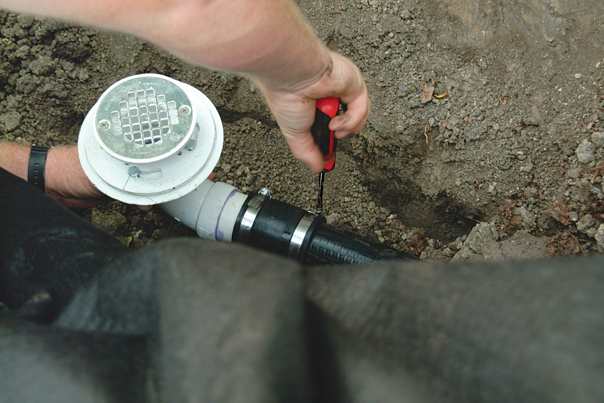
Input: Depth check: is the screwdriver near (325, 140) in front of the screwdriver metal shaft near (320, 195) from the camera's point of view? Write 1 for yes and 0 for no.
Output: 1
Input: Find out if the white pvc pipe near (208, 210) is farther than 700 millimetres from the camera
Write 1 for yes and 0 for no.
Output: 0
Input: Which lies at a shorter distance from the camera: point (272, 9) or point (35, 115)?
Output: point (272, 9)
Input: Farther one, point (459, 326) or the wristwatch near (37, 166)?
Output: the wristwatch near (37, 166)
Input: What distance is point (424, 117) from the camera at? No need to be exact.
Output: roughly 695 millimetres
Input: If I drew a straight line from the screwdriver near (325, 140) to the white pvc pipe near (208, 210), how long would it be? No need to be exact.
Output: roughly 173 millimetres
